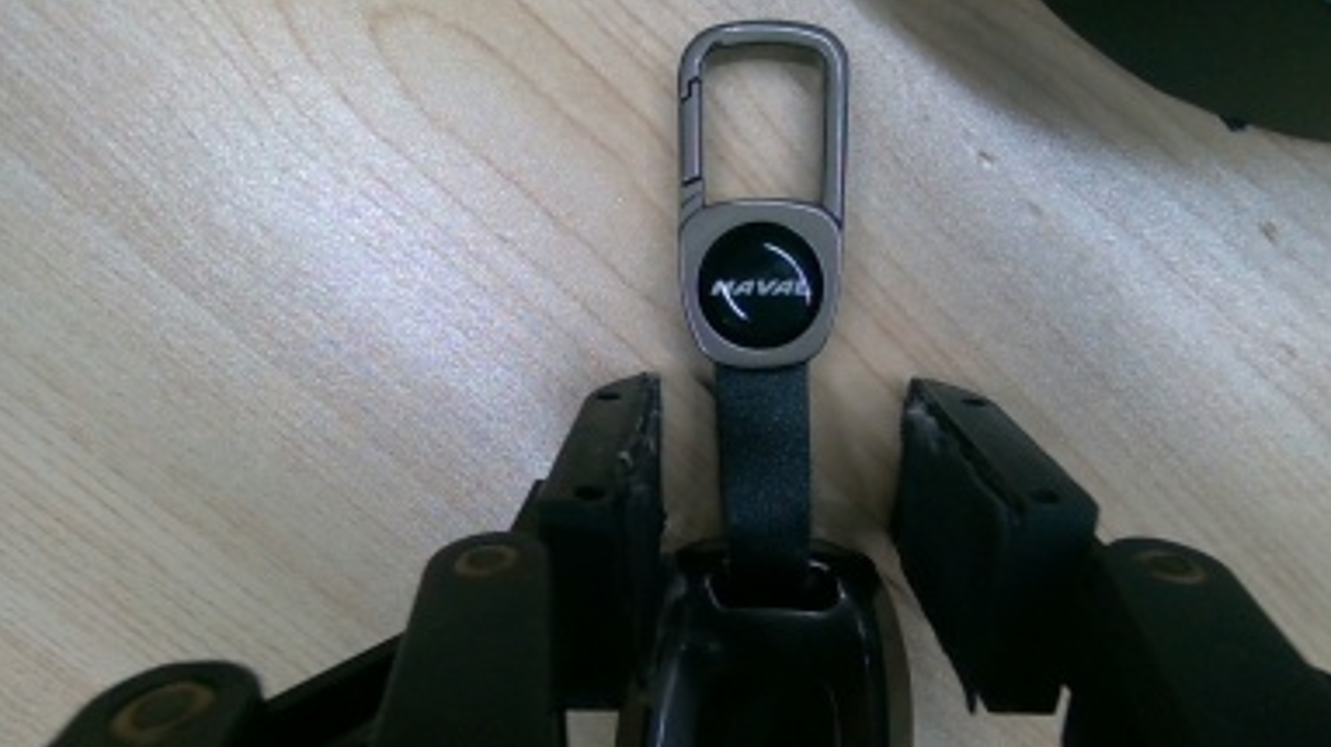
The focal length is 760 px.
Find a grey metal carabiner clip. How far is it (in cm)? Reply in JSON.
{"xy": [762, 244], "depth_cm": 7.9}
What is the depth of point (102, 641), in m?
0.115
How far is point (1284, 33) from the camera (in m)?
0.075
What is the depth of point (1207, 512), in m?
0.110
